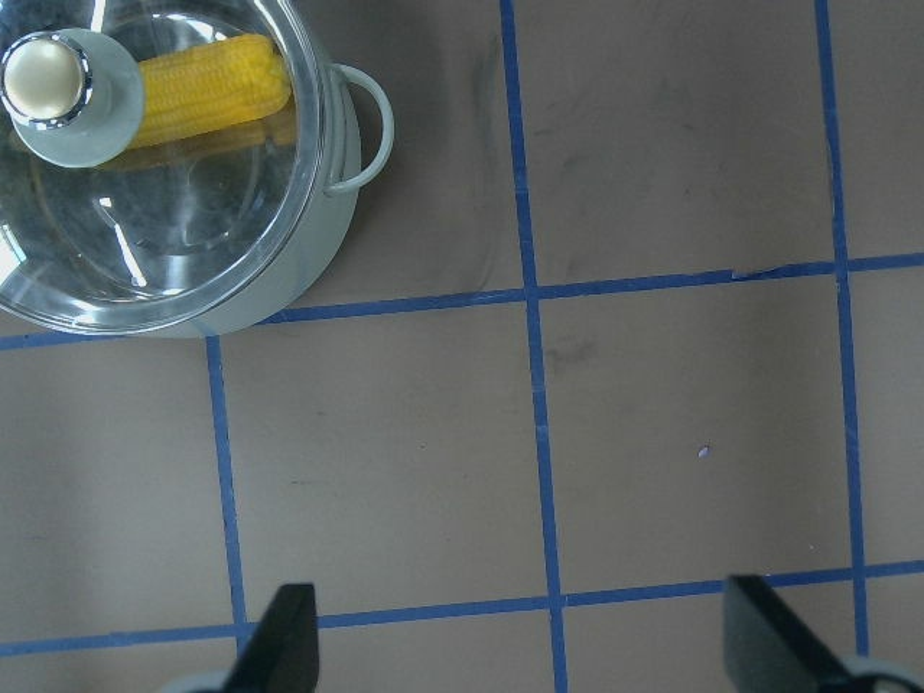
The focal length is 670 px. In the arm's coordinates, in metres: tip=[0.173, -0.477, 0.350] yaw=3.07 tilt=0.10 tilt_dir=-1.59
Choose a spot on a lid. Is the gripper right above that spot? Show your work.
Lid: pixel (130, 244)
Spot straight below the gripper: (485, 426)
Offset right in the image: about -0.238 m
Offset up in the image: about 0.133 m
Image right, in the arm's axes = (cos(yaw), sin(yaw)) = (cos(3.07), sin(3.07)) = (-0.997, 0.072)
Image up, in the arm's axes = (-sin(yaw), cos(yaw)) = (-0.072, -0.997)
Move = offset right * image right + offset up * image up = -0.238 * (-0.997, 0.072) + 0.133 * (-0.072, -0.997) = (0.228, -0.150) m
Target = tip + move = (0.173, -0.477) + (0.228, -0.150) = (0.401, -0.627) m
Distance to move = sqrt(0.228^2 + (-0.150)^2) = 0.273 m
Lined up (within 0.02 m)? 0.273 >= 0.02, so no
